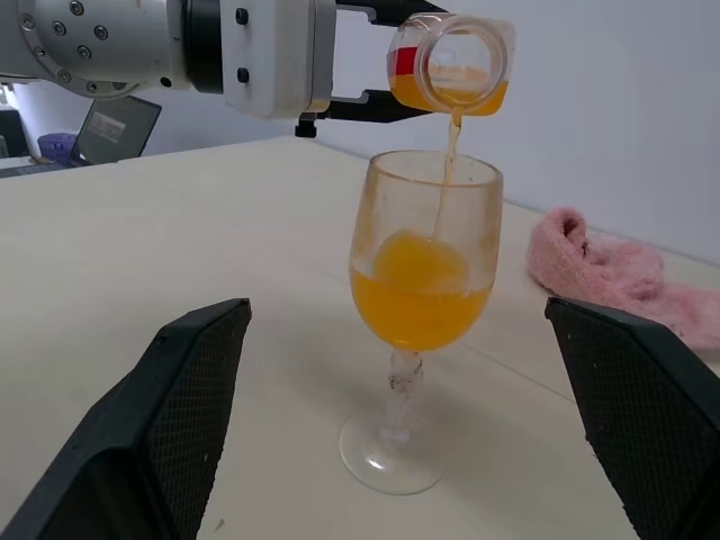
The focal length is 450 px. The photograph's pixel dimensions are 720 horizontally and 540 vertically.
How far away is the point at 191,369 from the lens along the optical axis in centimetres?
7.0

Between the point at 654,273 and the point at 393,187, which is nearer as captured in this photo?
the point at 393,187

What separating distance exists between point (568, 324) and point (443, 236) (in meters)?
0.089

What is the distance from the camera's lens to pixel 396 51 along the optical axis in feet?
0.628

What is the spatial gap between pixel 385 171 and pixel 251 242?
332 mm

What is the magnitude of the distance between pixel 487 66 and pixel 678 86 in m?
0.483

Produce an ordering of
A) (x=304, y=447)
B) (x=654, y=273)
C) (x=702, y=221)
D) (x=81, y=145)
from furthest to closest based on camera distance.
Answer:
1. (x=81, y=145)
2. (x=702, y=221)
3. (x=654, y=273)
4. (x=304, y=447)

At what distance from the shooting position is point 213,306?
92mm

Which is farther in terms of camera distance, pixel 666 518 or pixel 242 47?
pixel 242 47

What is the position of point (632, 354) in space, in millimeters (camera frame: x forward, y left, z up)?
(73, -46, -14)

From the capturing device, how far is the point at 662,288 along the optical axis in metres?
0.396

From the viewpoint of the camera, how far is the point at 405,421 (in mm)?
262

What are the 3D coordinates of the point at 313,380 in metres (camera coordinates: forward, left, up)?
(0.309, 0.031, -0.076)

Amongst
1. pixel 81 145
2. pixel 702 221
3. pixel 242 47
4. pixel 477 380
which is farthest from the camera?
pixel 81 145

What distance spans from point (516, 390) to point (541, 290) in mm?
169

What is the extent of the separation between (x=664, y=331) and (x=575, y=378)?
2.2cm

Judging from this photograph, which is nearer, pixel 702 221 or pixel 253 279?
pixel 253 279

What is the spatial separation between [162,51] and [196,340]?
178 mm

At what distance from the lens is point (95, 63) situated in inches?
7.88

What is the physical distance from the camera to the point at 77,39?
0.194m

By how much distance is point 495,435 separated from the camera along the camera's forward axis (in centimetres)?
28.0

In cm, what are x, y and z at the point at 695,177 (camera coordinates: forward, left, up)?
(53.0, -41.1, 11.6)

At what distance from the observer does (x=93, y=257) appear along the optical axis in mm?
434
